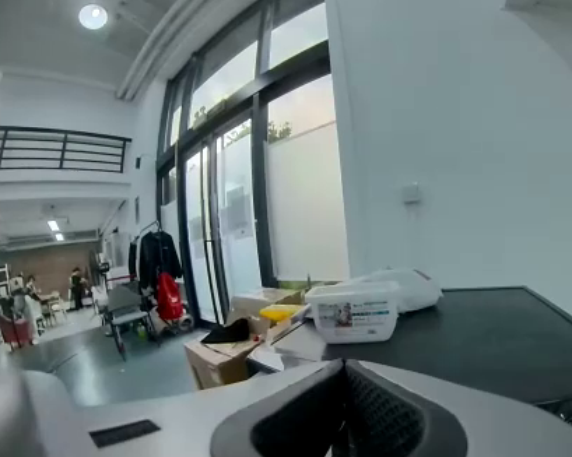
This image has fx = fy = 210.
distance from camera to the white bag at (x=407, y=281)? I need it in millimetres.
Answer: Estimated at 421 mm.
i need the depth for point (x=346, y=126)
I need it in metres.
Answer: It's about 1.14 m away.
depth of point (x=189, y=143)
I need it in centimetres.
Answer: 290 cm, roughly.
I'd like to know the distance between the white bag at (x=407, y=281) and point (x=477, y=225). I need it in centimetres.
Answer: I'd say 66 cm.
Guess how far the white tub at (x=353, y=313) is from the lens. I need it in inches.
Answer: The camera is 13 in from the white tub at (x=353, y=313).
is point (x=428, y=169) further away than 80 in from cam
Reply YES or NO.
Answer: NO
